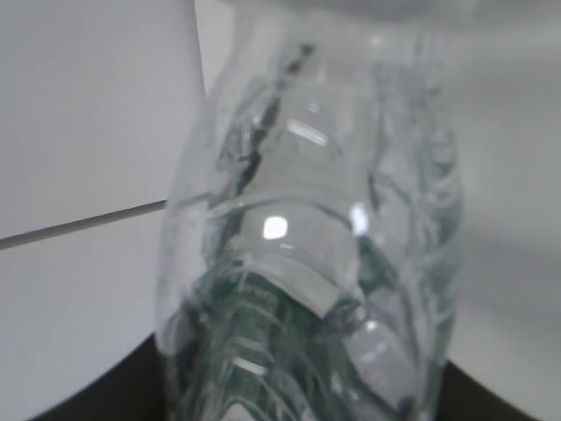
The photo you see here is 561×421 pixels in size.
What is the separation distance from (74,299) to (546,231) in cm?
34.0

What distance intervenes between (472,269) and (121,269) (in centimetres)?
28.8

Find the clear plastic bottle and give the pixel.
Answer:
(306, 263)

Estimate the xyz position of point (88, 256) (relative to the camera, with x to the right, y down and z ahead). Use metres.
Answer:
(-0.160, 0.051, 0.362)

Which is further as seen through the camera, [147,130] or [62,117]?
[147,130]

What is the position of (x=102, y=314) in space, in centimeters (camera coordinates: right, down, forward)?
(-15.4, 10.3, 37.7)

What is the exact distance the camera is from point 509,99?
19.1 centimetres

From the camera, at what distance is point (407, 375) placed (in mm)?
82

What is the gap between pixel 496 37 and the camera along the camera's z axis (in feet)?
0.626

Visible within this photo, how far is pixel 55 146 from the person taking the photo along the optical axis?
33.5 centimetres

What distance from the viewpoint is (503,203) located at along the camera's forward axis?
0.667ft

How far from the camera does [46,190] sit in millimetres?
334

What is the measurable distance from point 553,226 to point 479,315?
0.206 feet

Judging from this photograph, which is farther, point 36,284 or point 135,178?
point 135,178

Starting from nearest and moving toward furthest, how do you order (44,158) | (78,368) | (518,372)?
(518,372) → (44,158) → (78,368)

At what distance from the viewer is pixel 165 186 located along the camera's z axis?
0.396m

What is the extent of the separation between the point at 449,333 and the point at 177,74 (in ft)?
1.002

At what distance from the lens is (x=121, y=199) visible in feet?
1.220
